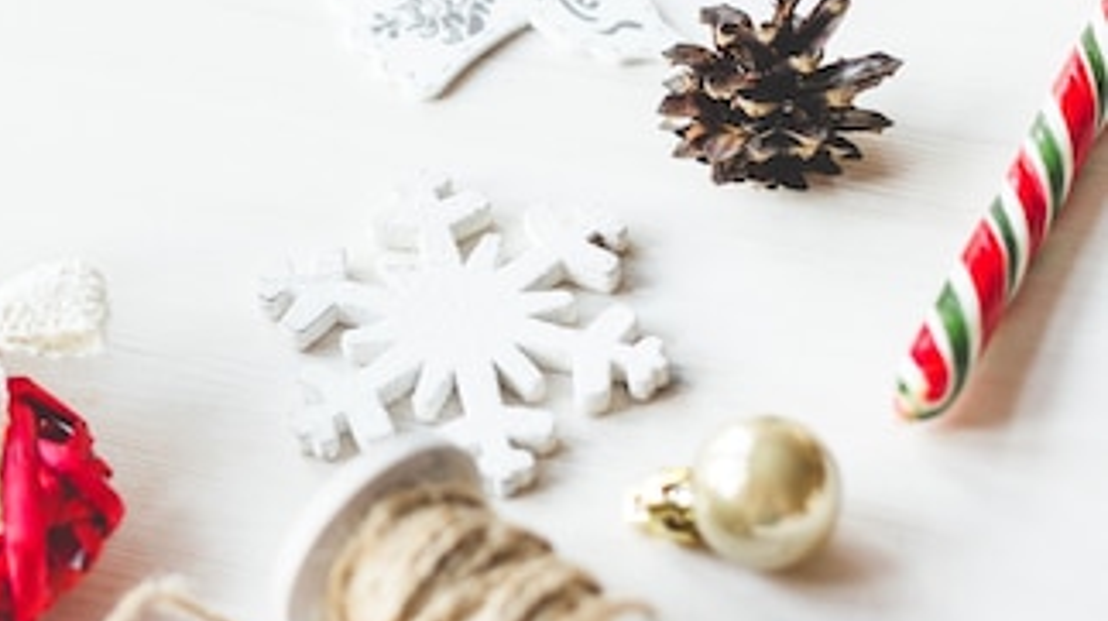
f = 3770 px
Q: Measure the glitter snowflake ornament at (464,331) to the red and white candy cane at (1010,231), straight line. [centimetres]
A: 11.9
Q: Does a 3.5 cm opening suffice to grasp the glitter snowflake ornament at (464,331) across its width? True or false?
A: False
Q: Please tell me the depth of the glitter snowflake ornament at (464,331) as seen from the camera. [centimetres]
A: 83.0
